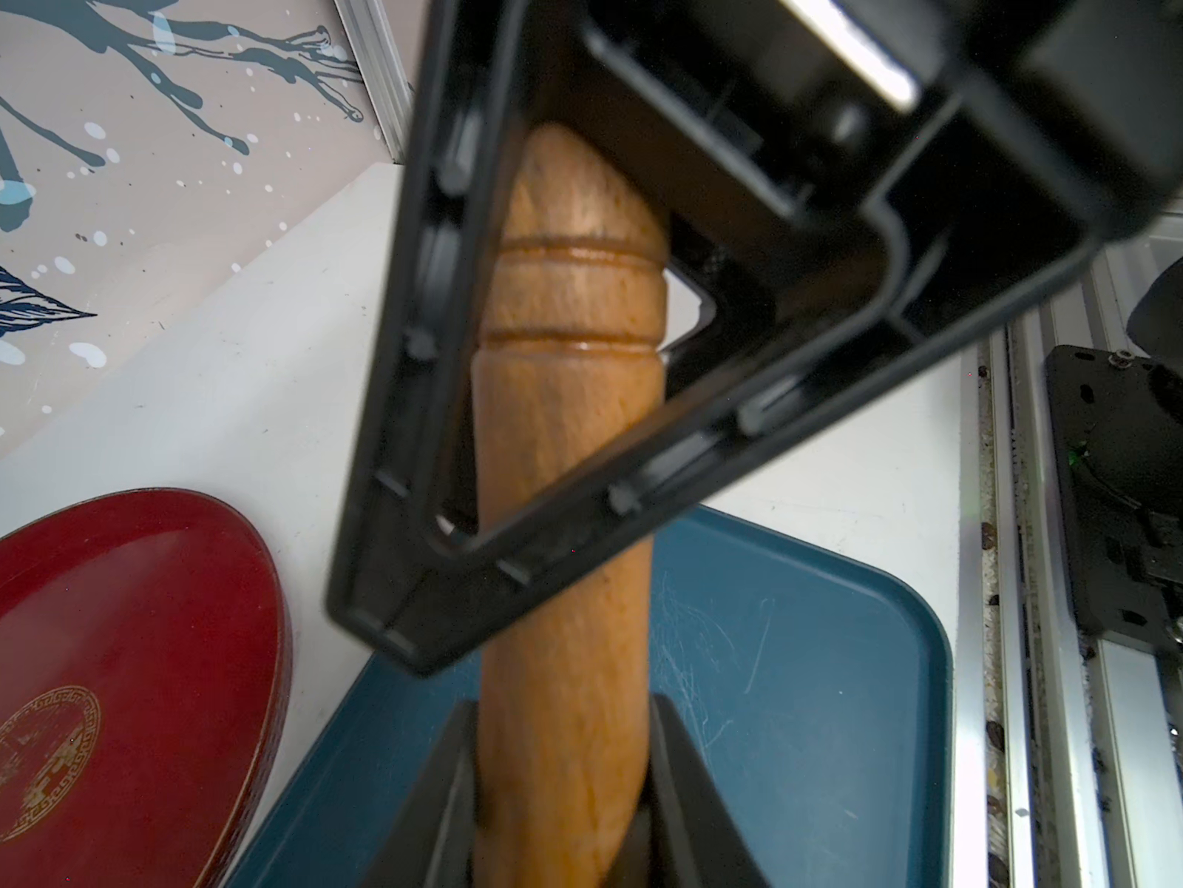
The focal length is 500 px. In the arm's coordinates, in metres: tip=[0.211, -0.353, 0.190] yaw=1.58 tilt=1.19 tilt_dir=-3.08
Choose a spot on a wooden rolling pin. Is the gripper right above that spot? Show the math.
Wooden rolling pin: pixel (567, 430)
Spot straight below the gripper: (572, 715)
Gap right in the image ≈ 0.007 m
Gap up in the image ≈ 0.016 m
Image right, in the arm's axes = (cos(yaw), sin(yaw)) = (cos(1.58), sin(1.58)) = (-0.009, 1.000)
Image up, in the arm's axes = (-sin(yaw), cos(yaw)) = (-1.000, -0.009)
Move = gap right × image right + gap up × image up = 0.007 × (-0.009, 1.000) + 0.016 × (-1.000, -0.009) = (-0.016, 0.007) m
Goal = tip + move = (0.211, -0.353) + (-0.016, 0.007) = (0.195, -0.346) m
Distance to move = √((-0.016)² + 0.007²) = 0.017 m
Lined up (within 0.02 m)? 0.017 < 0.02, so yes
